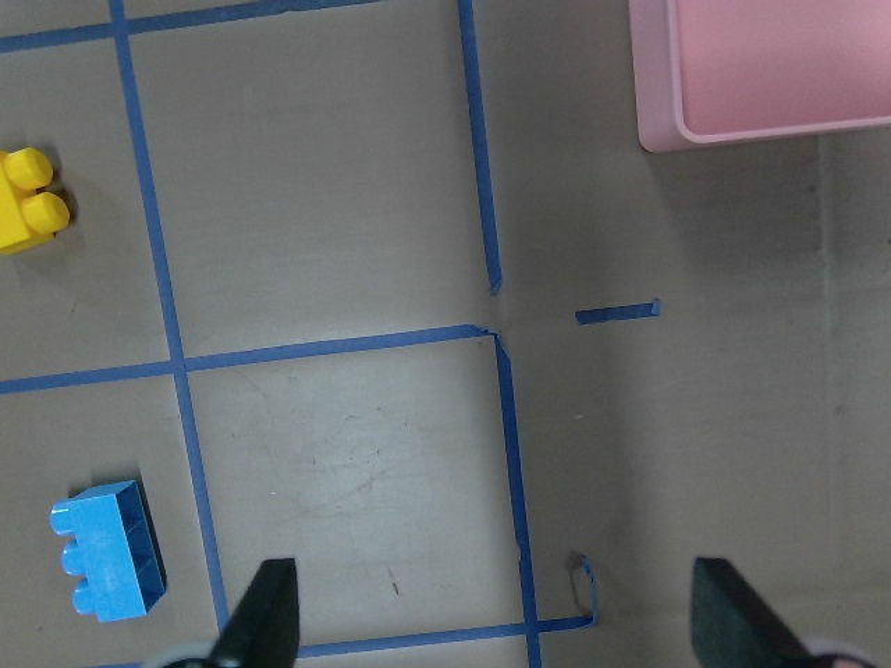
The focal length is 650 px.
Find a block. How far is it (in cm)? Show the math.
Pixel: (113, 553)
Edge pixels: (90, 489), (126, 618)
Span in the image = √((126 - 90)² + (618 - 489)²) = 134 px
Physical span ≈ 9.8 cm
Distance from the camera = focal length × physical span / span in the image = 650 × 9.8 / 134 = 47.5 cm
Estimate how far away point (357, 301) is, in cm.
47.2
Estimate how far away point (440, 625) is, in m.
0.506
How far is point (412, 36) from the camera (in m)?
0.446
